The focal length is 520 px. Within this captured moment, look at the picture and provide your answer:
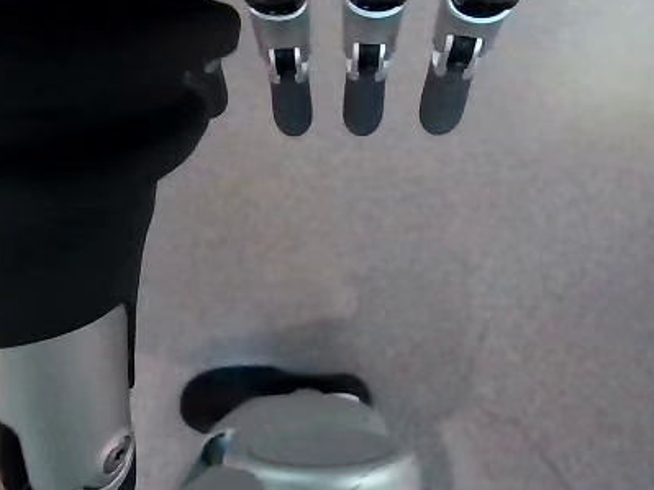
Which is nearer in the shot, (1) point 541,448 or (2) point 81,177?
(2) point 81,177

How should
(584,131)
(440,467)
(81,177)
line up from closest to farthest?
1. (81,177)
2. (440,467)
3. (584,131)

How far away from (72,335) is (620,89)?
2.362ft

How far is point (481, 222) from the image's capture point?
61.1cm

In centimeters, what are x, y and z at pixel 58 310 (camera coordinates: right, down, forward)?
(-4.3, 1.1, 8.2)

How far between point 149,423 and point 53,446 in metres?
0.508

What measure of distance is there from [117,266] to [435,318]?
53.3 centimetres

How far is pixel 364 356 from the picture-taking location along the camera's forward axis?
0.579 metres

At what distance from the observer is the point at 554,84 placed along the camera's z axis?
2.131 feet

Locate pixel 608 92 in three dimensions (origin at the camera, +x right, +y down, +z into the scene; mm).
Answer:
(344, -187, 647)

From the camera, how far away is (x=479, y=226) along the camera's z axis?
60.9 cm

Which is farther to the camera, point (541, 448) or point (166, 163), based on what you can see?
point (541, 448)

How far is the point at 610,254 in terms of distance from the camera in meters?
0.602

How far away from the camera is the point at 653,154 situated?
62.8 cm

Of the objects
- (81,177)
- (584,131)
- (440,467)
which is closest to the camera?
(81,177)

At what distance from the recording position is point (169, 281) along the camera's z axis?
1.953ft

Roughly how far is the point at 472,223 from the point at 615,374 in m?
0.220

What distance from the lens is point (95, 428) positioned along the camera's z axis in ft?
0.342

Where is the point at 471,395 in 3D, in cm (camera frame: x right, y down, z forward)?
(15.6, 16.4, 57.0)

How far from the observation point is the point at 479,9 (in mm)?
127

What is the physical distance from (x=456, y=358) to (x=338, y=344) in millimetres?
131

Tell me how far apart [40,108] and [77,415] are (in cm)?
6.4
